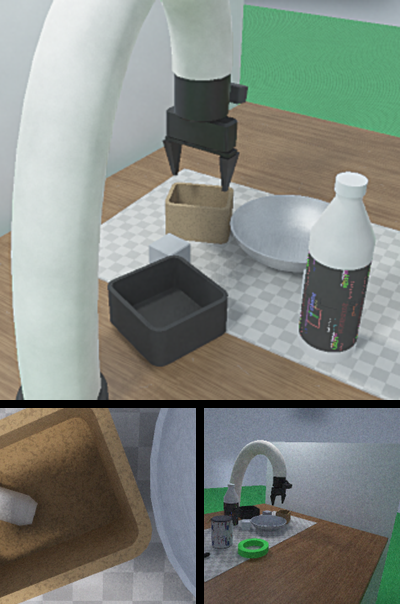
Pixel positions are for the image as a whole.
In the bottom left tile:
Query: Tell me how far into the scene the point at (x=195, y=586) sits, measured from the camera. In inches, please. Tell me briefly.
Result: From the lens, the point at (x=195, y=586) is about 7 in away.
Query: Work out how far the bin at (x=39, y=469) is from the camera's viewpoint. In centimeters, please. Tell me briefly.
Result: The bin at (x=39, y=469) has a depth from the camera of 19 cm.
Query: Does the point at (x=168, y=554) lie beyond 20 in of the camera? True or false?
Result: False
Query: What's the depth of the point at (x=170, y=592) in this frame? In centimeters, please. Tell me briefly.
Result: Along the camera's viewing axis, the point at (x=170, y=592) is 21 cm out.
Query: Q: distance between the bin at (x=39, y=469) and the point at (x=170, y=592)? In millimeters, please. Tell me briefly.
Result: Between the bin at (x=39, y=469) and the point at (x=170, y=592), the distance is 106 mm.
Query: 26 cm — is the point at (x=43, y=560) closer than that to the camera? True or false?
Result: True
